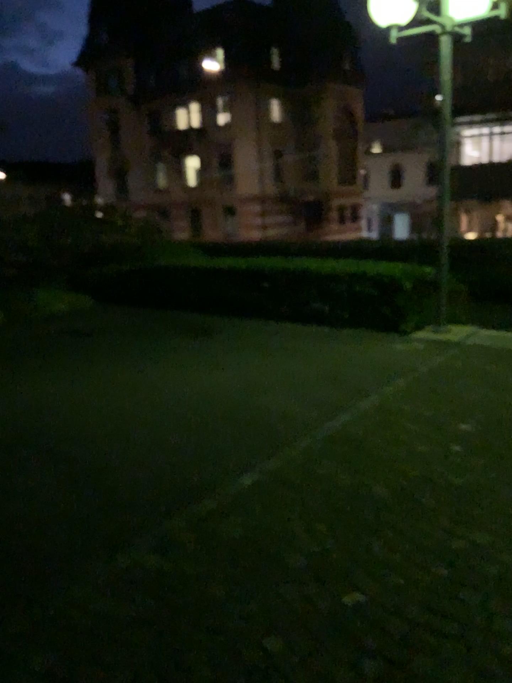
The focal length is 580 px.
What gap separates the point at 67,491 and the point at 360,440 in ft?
5.92

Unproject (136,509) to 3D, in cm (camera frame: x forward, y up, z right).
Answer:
(297, -90, -61)

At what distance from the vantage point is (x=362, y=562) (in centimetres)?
246

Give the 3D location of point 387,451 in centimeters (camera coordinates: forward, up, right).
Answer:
(355, -72, 81)

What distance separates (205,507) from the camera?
2.97 meters

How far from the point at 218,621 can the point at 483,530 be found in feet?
4.23

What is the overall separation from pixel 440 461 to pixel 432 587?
3.85 feet

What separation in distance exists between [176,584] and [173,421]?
1.90 meters

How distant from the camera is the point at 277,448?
144 inches

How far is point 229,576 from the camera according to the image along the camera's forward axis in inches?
94.7

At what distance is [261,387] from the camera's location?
4.93 metres

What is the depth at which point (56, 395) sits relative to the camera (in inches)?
195

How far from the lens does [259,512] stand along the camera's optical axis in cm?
290

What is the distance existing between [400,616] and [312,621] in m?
0.33

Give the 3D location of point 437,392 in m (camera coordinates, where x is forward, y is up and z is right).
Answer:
(4.60, -0.46, 1.45)

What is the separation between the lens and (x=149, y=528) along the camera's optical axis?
9.17 feet

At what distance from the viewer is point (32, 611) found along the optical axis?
2.24 metres
